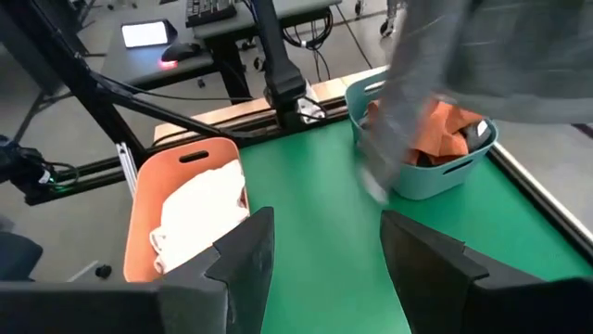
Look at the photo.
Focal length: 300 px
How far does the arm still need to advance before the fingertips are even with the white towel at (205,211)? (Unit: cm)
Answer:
approximately 36.0 centimeters
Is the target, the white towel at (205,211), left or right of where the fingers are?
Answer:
left
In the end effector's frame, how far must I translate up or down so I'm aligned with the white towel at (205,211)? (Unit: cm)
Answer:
19.4 centimeters down
